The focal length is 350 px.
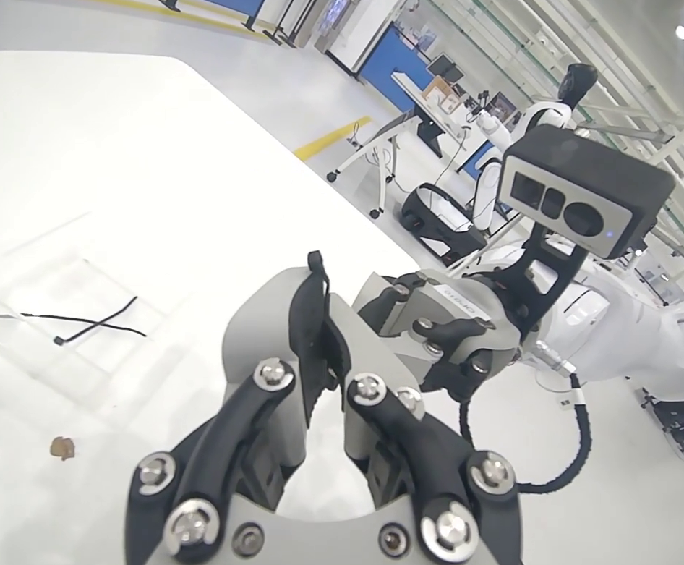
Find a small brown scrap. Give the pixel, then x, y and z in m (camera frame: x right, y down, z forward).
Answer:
[63, 448], at (-0.155, 0.093, 0.173)

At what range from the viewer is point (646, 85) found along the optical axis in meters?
4.52

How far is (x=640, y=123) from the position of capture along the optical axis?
4.87 meters

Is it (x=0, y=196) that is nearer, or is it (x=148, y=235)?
(x=0, y=196)

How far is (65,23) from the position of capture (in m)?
1.74

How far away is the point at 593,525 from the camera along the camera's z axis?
5.992 ft

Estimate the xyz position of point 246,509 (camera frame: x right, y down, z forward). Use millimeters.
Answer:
(-18, 43, 62)

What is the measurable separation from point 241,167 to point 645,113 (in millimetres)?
6381

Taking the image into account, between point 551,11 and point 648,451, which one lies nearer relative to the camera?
point 648,451

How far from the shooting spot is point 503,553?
60mm

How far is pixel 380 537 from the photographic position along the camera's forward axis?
59 mm

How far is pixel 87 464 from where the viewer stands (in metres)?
0.18

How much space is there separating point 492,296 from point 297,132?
9.738 feet

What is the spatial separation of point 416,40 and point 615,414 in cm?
531.2

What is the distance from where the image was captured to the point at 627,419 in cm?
316.9

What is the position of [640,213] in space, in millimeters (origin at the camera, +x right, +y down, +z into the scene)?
(118, -27, 137)

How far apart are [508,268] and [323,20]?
578.0 cm

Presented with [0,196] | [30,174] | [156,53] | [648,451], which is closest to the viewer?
[0,196]
